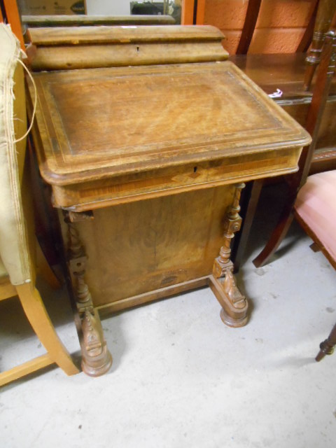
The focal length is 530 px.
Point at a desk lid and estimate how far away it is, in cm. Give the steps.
Location: (152, 118)
Endpoints: (37, 124), (287, 114)
Span in the image = sqrt((287 - 37)^2 + (124 - 114)^2) = 250 px
True span ≈ 52.0 cm
Depth = focal length * true span / span in the image = 530 * 52.0 / 250 = 110.2 cm
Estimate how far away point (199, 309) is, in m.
1.541
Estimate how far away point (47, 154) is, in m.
0.988
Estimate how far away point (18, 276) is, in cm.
108.0
